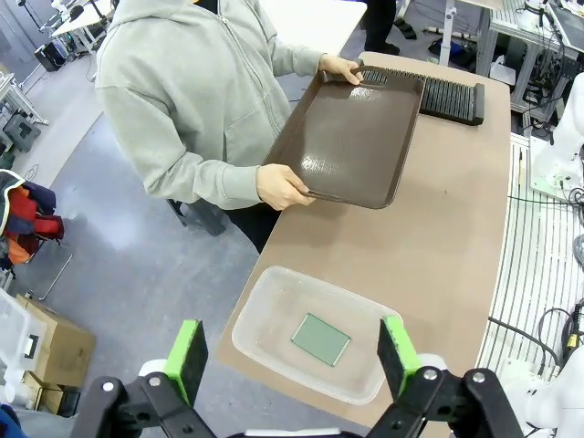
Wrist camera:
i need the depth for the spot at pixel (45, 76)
159.6 inches.
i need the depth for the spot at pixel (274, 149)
28.7 inches.
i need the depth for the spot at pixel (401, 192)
34.0 inches.
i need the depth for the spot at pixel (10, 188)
58.0 inches.
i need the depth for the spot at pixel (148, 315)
70.6 inches.
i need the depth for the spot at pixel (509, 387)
25.6 inches.
